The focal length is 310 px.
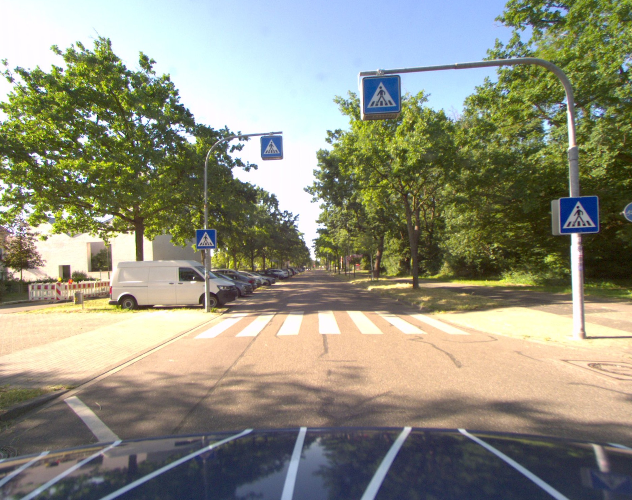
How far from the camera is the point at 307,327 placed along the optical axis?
8.55m

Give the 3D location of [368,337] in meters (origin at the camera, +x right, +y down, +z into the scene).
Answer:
(1.24, 2.09, 7.25)

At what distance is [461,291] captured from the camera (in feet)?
57.5

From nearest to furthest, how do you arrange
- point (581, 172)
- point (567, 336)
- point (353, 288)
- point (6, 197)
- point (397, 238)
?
point (567, 336)
point (6, 197)
point (581, 172)
point (353, 288)
point (397, 238)

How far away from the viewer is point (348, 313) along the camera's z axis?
11.3 metres

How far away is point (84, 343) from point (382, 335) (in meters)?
7.43

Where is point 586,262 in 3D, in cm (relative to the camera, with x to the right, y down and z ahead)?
(1509, 76, 1787)

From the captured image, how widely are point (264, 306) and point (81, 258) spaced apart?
4373 cm

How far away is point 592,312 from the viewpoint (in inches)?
381

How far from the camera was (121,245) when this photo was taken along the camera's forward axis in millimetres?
42690

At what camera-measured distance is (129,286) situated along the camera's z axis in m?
12.3

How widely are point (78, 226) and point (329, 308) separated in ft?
54.4

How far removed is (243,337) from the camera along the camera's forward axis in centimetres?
758

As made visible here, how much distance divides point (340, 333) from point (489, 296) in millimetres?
10295

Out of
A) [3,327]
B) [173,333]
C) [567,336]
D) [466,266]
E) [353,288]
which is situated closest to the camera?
[567,336]

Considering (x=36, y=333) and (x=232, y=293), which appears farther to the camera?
(x=232, y=293)

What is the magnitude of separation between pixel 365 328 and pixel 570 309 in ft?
23.8

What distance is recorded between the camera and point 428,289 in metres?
18.8

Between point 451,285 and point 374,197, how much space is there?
8034 millimetres

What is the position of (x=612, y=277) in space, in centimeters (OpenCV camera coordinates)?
(1618, 153, 1750)

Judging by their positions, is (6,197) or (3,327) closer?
(3,327)

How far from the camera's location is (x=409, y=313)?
11.5 metres

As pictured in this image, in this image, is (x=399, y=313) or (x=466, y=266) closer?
(x=399, y=313)
